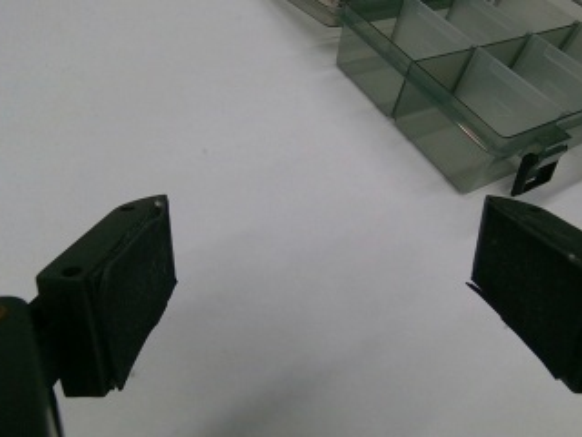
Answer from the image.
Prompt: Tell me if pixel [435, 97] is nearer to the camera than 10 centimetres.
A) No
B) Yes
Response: A) No

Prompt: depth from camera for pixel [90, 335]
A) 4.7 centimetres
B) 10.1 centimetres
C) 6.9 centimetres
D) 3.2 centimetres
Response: C) 6.9 centimetres

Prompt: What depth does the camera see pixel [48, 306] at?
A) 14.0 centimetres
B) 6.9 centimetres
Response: B) 6.9 centimetres

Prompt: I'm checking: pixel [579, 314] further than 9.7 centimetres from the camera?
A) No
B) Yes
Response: A) No

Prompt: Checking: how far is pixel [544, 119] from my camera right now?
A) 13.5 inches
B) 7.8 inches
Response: B) 7.8 inches

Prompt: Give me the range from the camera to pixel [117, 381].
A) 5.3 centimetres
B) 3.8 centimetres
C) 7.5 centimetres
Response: C) 7.5 centimetres

